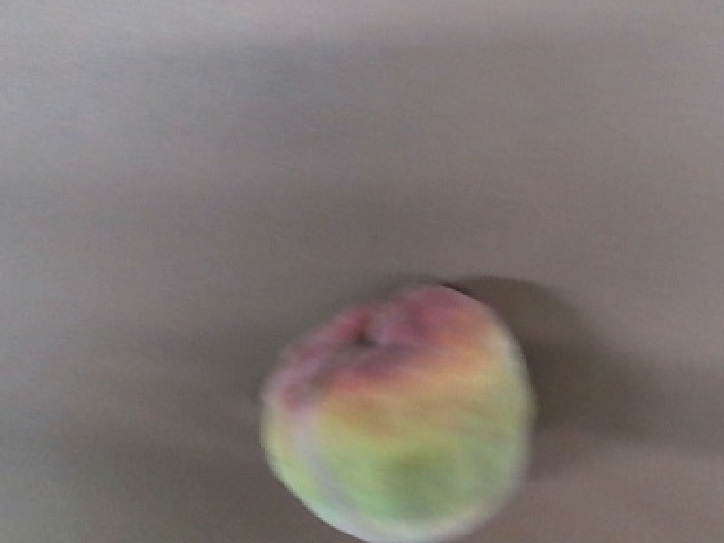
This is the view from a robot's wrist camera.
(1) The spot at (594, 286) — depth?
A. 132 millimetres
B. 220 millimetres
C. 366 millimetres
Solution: B.
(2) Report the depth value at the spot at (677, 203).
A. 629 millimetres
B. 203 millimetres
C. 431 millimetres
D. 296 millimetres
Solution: B.
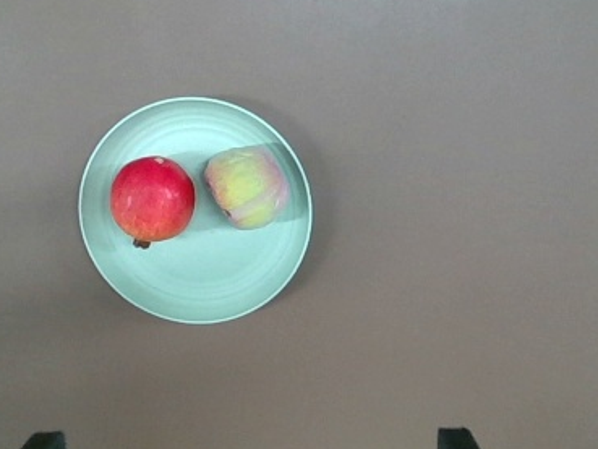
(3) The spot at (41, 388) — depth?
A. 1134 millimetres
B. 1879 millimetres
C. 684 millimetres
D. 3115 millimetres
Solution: C.
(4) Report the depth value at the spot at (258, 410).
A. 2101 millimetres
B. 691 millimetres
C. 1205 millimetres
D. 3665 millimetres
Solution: B.
